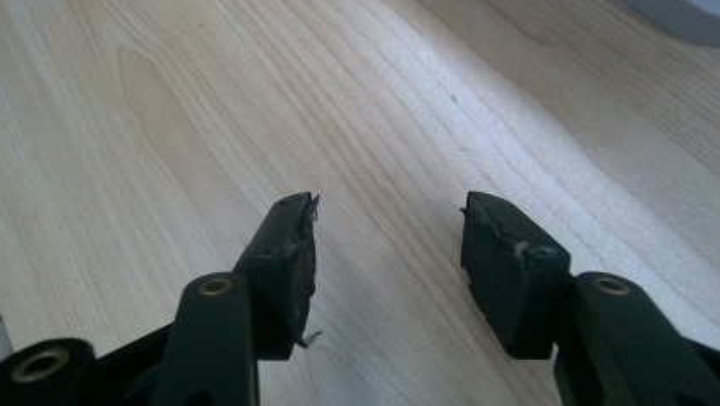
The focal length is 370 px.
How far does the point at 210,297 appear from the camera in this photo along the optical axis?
0.066 metres

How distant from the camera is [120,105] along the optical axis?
0.589ft

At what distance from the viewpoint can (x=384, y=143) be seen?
135mm

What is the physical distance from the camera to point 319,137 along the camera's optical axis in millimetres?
143

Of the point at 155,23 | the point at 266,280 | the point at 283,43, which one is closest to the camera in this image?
the point at 266,280

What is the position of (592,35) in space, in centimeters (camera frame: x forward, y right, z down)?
(12.0, 7.5, -5.4)

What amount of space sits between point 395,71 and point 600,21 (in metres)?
0.068

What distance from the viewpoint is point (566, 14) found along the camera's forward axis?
12.3 cm

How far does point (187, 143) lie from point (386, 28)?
0.319 ft

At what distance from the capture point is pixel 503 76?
0.126 metres

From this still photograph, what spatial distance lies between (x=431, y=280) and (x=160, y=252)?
11.4cm

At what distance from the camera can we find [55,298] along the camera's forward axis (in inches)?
6.77

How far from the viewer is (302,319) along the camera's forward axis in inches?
3.32

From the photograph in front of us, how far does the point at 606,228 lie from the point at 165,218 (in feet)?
0.540

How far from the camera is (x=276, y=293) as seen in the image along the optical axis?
7.4 cm

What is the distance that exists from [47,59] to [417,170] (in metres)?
0.215

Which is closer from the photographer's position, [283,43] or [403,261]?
[403,261]

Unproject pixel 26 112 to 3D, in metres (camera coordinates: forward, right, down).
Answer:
(0.200, -0.181, -0.049)

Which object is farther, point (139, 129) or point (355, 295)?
point (139, 129)

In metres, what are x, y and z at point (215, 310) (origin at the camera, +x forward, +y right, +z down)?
(0.063, -0.024, 0.018)

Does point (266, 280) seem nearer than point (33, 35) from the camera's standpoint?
Yes

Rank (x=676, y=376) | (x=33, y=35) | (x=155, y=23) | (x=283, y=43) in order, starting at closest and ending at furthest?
(x=676, y=376) < (x=283, y=43) < (x=155, y=23) < (x=33, y=35)

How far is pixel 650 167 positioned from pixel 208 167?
15.7cm
